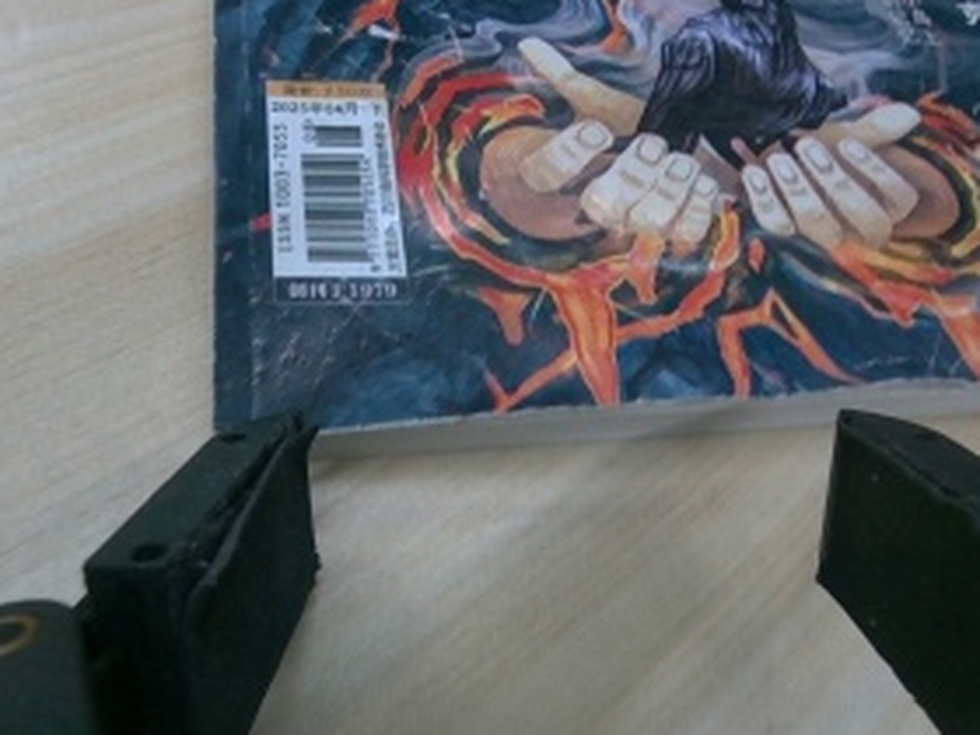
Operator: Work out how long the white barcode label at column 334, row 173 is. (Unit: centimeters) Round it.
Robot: Roughly 3 cm.
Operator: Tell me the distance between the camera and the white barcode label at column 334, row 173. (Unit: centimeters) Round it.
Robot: It's roughly 11 cm from the lens.
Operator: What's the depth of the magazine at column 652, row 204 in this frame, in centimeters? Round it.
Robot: Its depth is about 12 cm.
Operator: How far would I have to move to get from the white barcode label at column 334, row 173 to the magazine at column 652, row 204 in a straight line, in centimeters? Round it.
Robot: 5 cm
